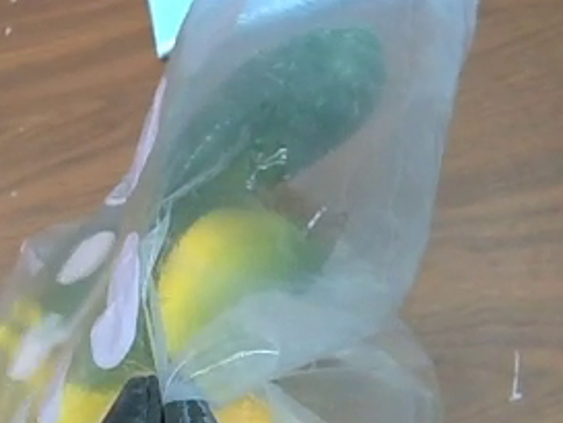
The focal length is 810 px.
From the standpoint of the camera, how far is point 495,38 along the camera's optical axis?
0.446 meters

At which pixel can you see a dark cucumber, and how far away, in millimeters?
[289,108], 159 millimeters

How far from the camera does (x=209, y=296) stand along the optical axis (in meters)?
0.128

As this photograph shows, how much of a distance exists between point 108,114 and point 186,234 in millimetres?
339

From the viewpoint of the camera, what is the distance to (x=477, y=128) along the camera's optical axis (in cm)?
43.8

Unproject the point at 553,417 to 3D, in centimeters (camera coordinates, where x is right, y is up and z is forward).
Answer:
(13.2, -10.1, 40.7)

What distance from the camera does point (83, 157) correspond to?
453 millimetres

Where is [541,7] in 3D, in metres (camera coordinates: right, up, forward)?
(0.131, 0.103, 0.447)

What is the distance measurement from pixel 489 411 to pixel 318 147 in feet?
0.946

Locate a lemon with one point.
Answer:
(227, 271)

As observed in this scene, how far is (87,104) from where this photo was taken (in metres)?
0.459

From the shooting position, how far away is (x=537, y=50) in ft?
1.454

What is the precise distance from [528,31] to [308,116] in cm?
31.7

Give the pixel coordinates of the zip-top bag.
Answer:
[341, 184]

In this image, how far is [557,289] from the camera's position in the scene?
0.419 metres

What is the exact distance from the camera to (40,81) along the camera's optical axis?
464 millimetres

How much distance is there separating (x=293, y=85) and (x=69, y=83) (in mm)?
328
